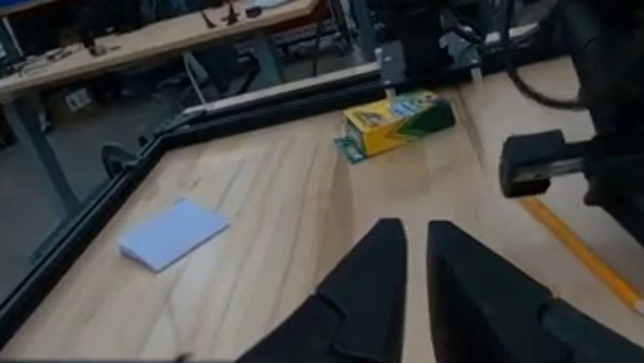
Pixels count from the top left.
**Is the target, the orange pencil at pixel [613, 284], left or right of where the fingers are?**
Right.

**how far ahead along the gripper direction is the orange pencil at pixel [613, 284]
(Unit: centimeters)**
19.9 centimeters.

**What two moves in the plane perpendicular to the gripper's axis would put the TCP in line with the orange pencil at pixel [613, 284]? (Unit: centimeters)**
Right by 12.9 centimeters and down by 13.4 centimeters.

